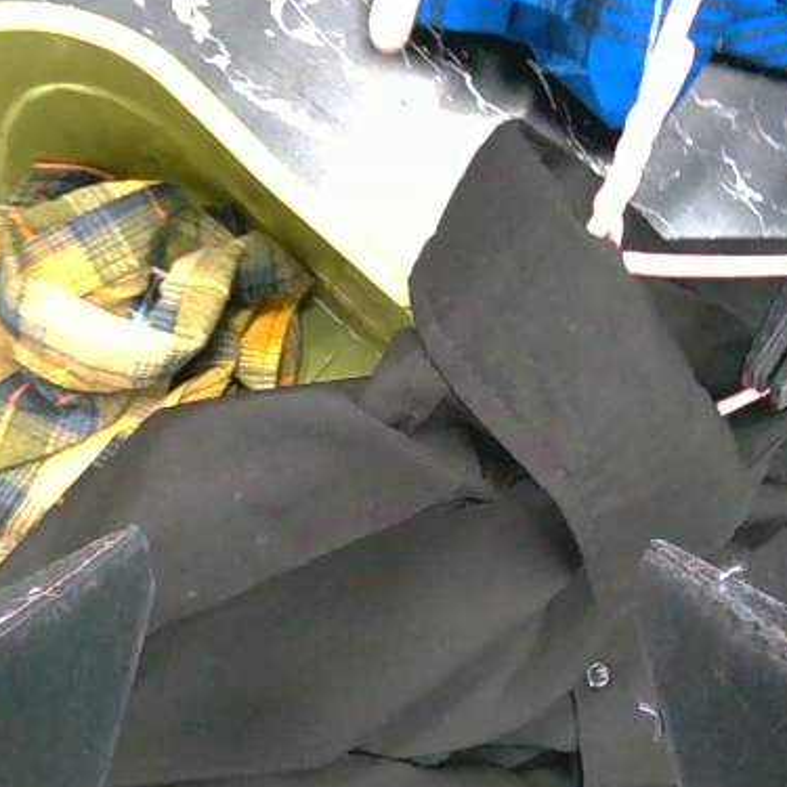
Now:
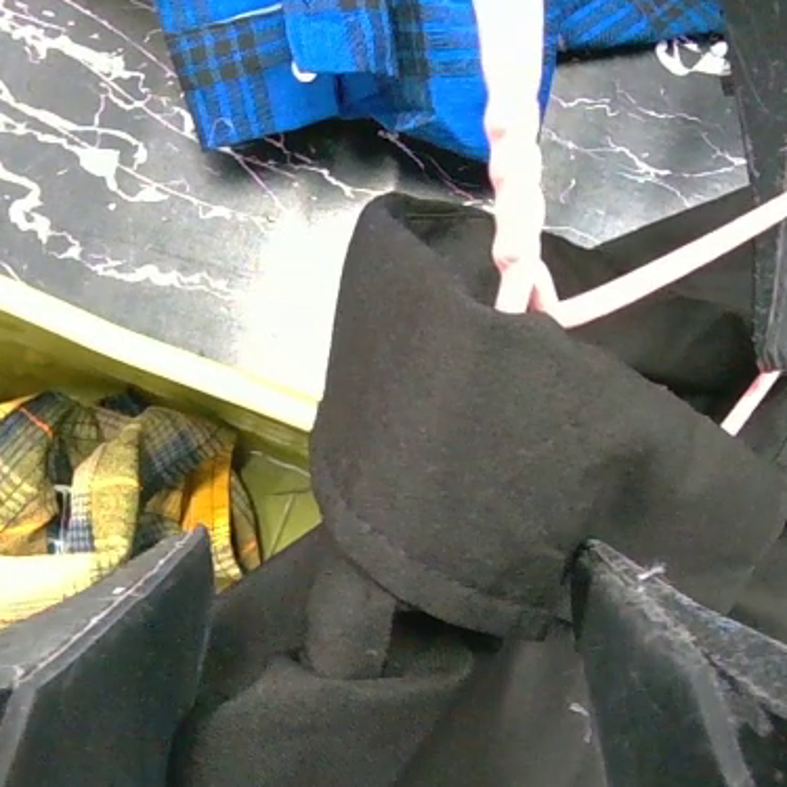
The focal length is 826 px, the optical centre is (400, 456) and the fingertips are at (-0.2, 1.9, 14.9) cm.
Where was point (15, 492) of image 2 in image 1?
[121, 259]
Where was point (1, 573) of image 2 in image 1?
[92, 323]
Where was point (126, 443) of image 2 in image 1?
[229, 255]
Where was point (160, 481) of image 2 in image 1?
[240, 297]
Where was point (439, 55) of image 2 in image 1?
[612, 17]
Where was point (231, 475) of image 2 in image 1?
[294, 314]
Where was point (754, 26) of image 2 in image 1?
out of view
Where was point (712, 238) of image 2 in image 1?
[744, 260]
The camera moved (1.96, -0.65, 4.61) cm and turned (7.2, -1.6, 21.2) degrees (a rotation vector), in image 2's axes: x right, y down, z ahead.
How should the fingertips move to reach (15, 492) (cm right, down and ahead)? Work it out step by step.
Match in image 1: (121, 259)
Lens distortion: small
Without the rotation = (121, 259) rotated by (-7.2, 1.6, -21.2) degrees = (117, 472)
Disparity in x = 117 − 15 = 102 px
Pixels from centre = 117 − 400 = -283 px
Depth = (focal length × move right − pixels from centre × move ahead) / disparity = (826 × 1.96 − (-283) × 4.61) / 102 = (1618.96 − (-1304.63)) / 102 = 2923.59 / 102 = 28.7 cm
Right of the camera = (x − centre x) × depth / focal length = (15 − 400) × 28.7 / 826 = -13.4 cm
Down from the camera = (y − centre y) × depth / focal length = (492 − 456) × 28.7 / 826 = 1.3 cm
From the fingertips = (right, down, depth) − fingertips = (-13.4, 1.3, 28.7) − (-0.2, 1.9, 14.9) = (-13.2, -0.6, 13.8) cm
Between the fingers? no
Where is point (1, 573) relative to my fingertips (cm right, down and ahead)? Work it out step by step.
Match in image 1: (92, 323)
Lens distortion: small
Without the rotation = (92, 323) rotated by (-7.2, 1.6, -21.2) degrees = (111, 540)
Disparity in x = 111 − 1 = 110 px
Pixels from centre = 111 − 400 = -289 px
Depth = (focal length × move right − pixels from centre × move ahead) / disparity = (826 × 1.96 − (-289) × 4.61) / 110 = (1618.96 − (-1332.29)) / 110 = 2951.25 / 110 = 26.8 cm
Right of the camera ≈ -13.1 cm
Down from the camera ≈ 3.8 cm
From the fingertips = (right, down, depth) − fingertips = (-13.1, 3.8, 26.8) − (-0.2, 1.9, 14.9) = (-12.9, 1.9, 11.9) cm
Between the fingers? no
